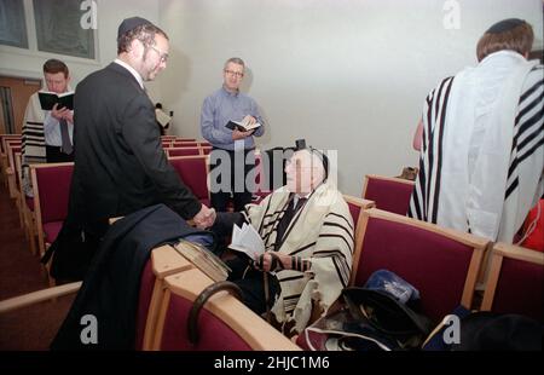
Report the longest visible dimension of the book page @ (247, 241).
Answer:
around 0.17 m
For the book page @ (247, 241) and the dark tie @ (288, 218), which is farther from the camera?
Answer:
The dark tie is further.
Could a parallel gripper set to 0.07 m close around the book page @ (247, 241)? (Y/N)
Answer:
N
Please identify which of the black kippah @ (504, 26) and the dark trousers @ (233, 176) is nearest the camera.
Answer:
The black kippah is nearer.
depth from camera for the man wearing glasses @ (123, 143)
Answer:
Depth: 1.84 m.
